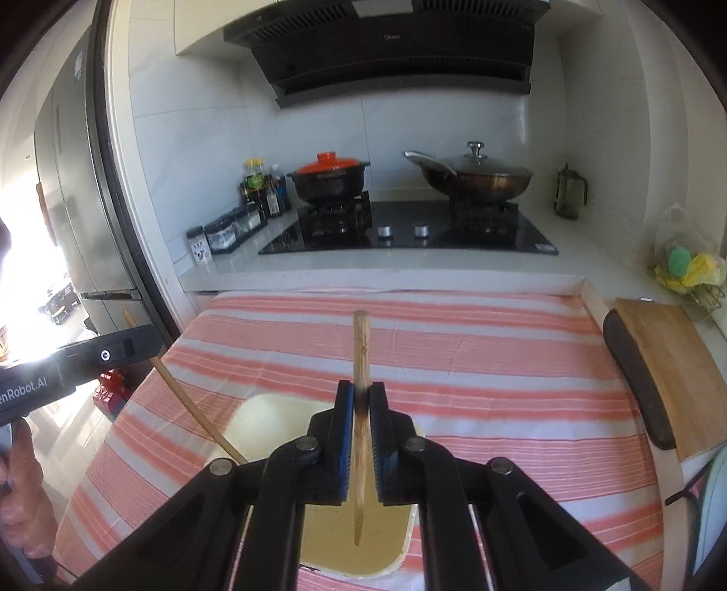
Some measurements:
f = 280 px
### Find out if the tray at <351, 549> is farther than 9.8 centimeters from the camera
yes

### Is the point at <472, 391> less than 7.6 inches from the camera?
no

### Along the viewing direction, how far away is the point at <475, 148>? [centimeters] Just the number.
60.5

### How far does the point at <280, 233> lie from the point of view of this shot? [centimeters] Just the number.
83.0

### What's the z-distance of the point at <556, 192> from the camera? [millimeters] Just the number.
752

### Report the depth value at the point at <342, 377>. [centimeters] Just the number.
39.7

